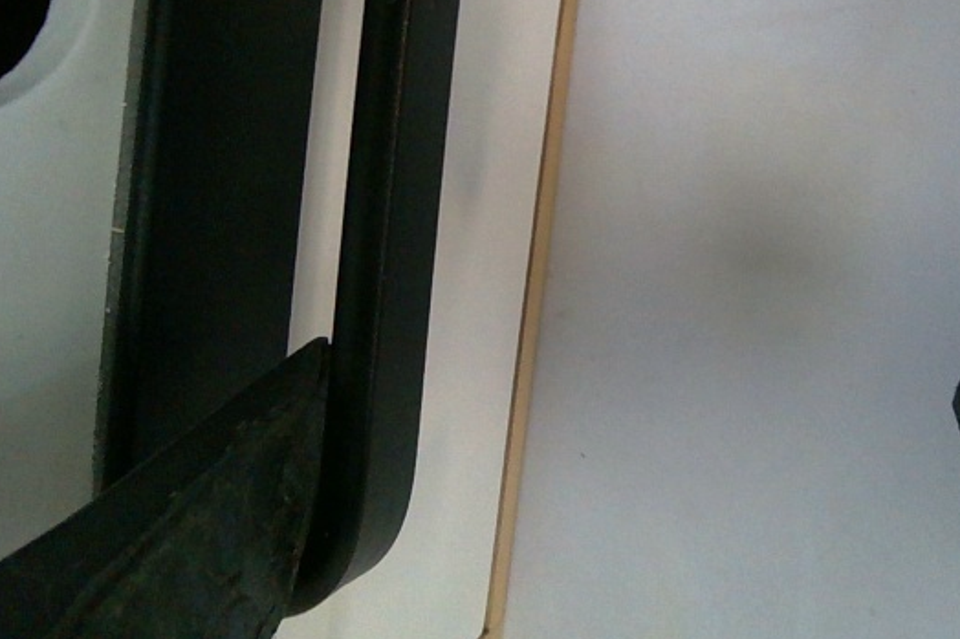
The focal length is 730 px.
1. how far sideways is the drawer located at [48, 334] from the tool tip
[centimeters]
7.3 cm left
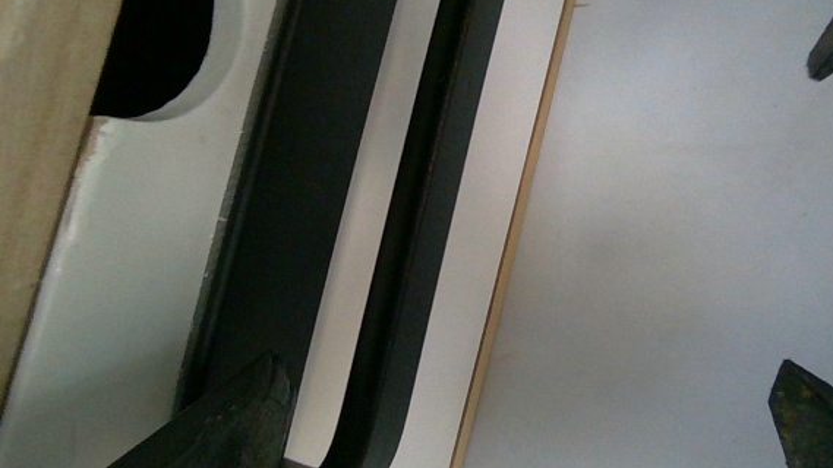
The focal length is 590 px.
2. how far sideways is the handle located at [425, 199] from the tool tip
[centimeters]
1.6 cm left
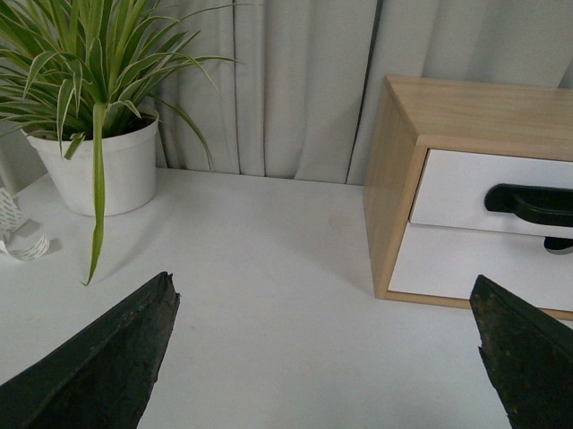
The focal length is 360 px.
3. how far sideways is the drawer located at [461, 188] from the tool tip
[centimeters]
15.8 cm right
